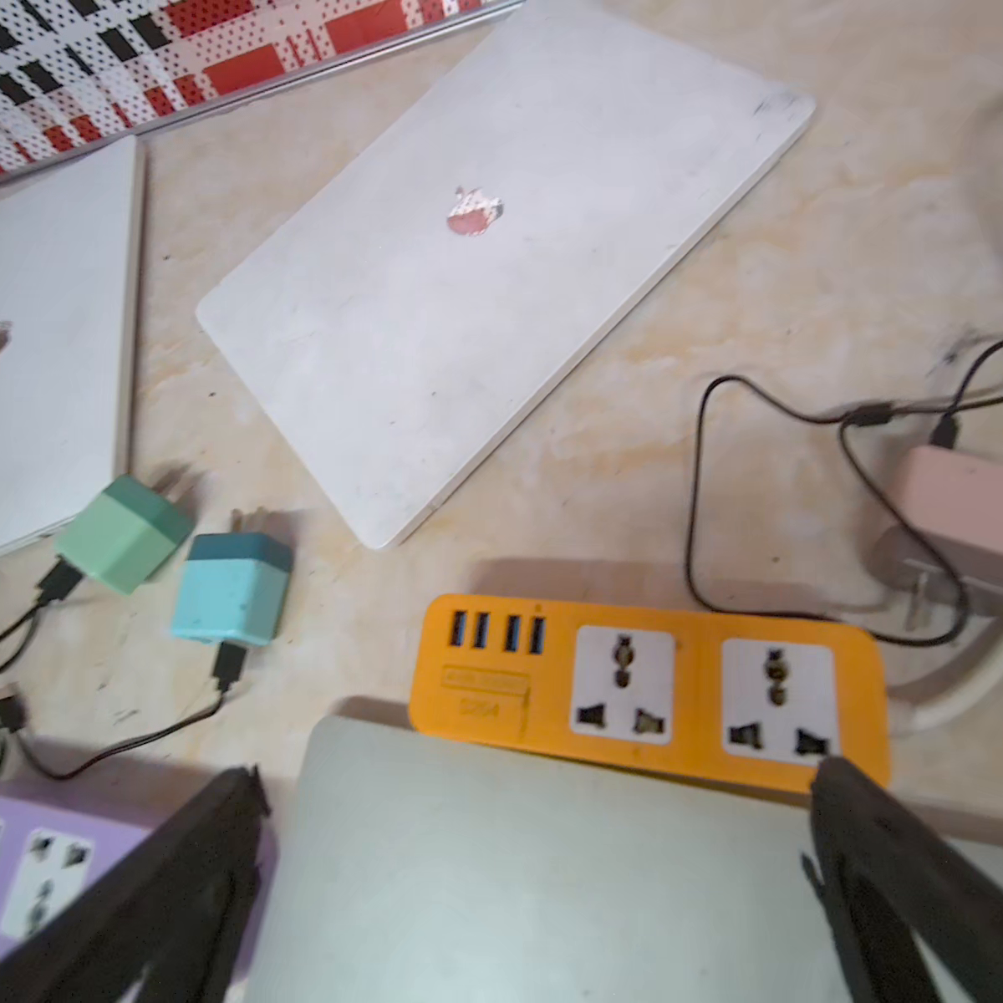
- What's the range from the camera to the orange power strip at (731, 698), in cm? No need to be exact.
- about 18 cm
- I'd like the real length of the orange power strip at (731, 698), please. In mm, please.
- about 157 mm
